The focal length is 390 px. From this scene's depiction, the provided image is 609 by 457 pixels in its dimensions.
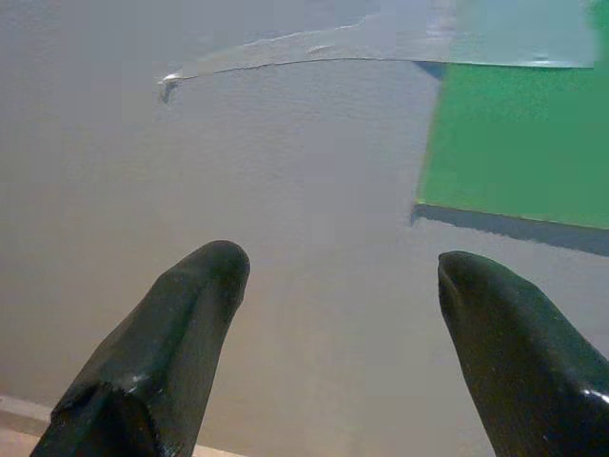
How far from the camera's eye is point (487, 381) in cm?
7.7

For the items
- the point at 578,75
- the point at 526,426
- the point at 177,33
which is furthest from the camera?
the point at 177,33

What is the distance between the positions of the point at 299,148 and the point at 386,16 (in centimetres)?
10.5

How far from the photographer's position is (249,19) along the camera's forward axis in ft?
0.802

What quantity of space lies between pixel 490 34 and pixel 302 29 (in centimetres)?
11.0

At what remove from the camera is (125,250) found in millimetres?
400

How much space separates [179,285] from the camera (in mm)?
73

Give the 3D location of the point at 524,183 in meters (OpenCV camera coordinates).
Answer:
(0.148, -0.030, 0.264)

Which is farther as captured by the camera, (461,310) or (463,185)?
(463,185)

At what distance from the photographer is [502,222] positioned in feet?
0.938

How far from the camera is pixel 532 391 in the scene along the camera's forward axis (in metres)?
0.063

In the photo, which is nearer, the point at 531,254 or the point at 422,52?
the point at 422,52

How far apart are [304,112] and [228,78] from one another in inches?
2.26

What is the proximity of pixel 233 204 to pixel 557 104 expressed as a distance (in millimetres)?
244

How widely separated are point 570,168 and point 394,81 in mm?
129

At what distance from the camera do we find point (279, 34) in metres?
0.246

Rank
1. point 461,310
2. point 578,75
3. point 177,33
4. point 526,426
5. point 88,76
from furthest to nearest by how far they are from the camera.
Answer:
point 88,76 → point 177,33 → point 578,75 → point 461,310 → point 526,426

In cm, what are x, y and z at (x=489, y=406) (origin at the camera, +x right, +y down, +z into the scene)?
(3.6, 3.6, 7.7)

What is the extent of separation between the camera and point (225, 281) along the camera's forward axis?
8.8 cm

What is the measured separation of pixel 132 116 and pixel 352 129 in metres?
0.172

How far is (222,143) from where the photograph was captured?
30.2cm

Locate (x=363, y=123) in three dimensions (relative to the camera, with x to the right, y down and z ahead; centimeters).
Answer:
(3.8, -7.2, 26.7)
